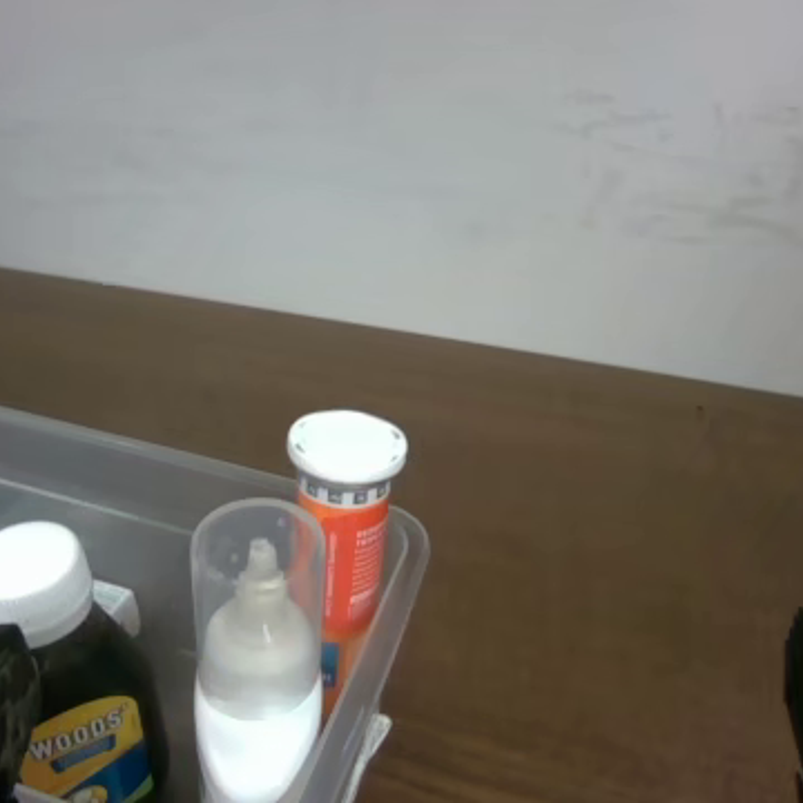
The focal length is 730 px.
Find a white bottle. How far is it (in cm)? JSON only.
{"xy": [257, 676], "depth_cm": 16.7}
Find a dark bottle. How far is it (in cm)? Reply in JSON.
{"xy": [92, 761], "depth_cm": 21.1}
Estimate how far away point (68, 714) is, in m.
0.20
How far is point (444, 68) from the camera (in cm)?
54.0
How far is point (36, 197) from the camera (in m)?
0.67
